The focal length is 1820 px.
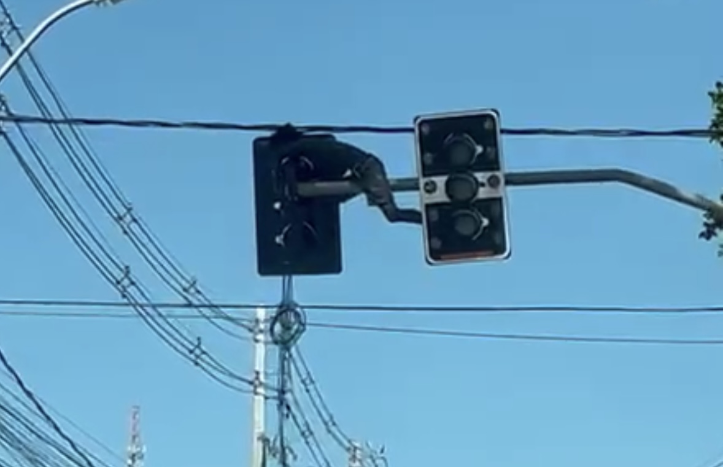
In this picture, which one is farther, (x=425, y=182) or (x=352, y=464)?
(x=352, y=464)

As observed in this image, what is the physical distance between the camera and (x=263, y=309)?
30.9 meters

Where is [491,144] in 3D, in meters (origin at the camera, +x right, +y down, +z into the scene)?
(0.69, -0.47, 9.60)

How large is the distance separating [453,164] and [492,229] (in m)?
0.42

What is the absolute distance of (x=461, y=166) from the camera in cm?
959

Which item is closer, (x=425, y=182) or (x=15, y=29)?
(x=425, y=182)

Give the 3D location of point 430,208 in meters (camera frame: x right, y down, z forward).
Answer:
(0.36, -0.13, 9.59)

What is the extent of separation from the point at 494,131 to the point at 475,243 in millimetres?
620

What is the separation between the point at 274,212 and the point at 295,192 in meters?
0.16

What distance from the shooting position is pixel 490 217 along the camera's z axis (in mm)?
9508

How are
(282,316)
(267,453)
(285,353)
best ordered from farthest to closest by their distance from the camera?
(267,453)
(285,353)
(282,316)

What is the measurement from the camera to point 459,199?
952 centimetres

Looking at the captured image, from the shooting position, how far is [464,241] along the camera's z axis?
9.47m

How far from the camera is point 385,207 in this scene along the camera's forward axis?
387 inches

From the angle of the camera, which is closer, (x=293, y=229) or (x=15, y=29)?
(x=293, y=229)

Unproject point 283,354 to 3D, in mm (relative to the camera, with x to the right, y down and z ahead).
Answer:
(-1121, 1746, 26234)

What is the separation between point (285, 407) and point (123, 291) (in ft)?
30.4

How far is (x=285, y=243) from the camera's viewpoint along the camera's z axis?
978 centimetres

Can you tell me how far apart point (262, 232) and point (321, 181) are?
1.39 ft

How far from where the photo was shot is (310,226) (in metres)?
9.81

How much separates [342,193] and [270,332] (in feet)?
40.5

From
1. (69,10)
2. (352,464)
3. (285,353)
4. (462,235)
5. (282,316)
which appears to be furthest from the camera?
(352,464)

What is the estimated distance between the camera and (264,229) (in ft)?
32.4
